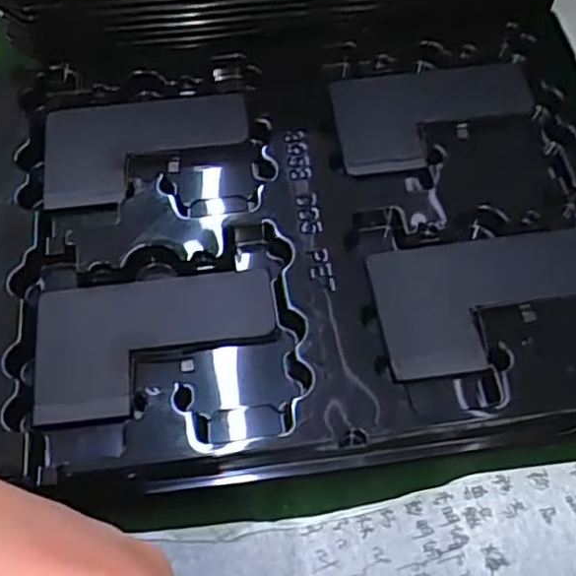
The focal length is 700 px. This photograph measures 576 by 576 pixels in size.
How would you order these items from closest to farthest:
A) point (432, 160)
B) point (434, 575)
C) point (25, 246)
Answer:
point (434, 575)
point (25, 246)
point (432, 160)

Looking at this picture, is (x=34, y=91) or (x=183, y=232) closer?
(x=183, y=232)

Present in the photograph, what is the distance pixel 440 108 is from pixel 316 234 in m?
0.10

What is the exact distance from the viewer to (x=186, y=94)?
1.126 feet

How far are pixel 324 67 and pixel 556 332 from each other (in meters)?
0.17

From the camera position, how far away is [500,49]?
1.192ft

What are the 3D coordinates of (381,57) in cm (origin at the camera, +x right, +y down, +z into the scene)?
(4.6, -11.4, 34.8)

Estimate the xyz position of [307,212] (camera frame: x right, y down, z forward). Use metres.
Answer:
(0.008, -0.033, 0.302)

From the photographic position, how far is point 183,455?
0.810ft

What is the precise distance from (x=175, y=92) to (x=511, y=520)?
242mm

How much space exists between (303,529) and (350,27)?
0.840 feet

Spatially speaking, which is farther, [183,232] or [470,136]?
[470,136]

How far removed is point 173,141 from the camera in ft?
1.08

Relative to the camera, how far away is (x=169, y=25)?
0.37 m

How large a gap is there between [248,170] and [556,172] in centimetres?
13.9

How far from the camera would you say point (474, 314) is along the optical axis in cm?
28.6

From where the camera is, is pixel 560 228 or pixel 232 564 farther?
pixel 560 228

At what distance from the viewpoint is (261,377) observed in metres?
0.28

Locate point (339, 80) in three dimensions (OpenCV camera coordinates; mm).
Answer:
(26, -105, 355)

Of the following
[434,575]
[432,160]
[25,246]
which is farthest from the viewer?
[432,160]

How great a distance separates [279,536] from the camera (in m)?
0.26

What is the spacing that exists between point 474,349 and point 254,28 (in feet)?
0.68

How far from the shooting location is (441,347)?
0.28 m
